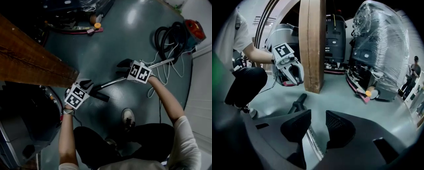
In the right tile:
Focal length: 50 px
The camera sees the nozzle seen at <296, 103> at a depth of 33 cm.
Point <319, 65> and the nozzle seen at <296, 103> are 31 cm apart.
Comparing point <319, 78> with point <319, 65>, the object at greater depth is point <319, 78>.
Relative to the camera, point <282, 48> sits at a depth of 16 cm.
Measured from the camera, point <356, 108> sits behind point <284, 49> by 17 cm.
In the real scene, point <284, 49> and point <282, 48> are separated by 1 cm, point to point.
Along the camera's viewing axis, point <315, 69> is 35 cm out.
